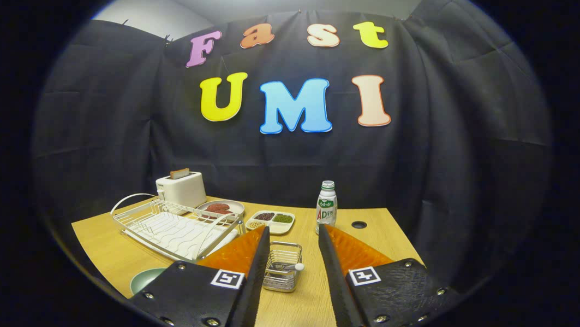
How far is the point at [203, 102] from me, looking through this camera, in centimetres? I'd estimate 88.2 centimetres.
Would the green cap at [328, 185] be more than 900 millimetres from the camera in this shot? No.
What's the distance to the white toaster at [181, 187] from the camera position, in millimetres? Depth: 626 millimetres.
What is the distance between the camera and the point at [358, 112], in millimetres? 758 millimetres.
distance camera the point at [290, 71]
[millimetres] Roughly 787 millimetres.
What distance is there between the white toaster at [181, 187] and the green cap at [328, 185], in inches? About 22.3 inches.
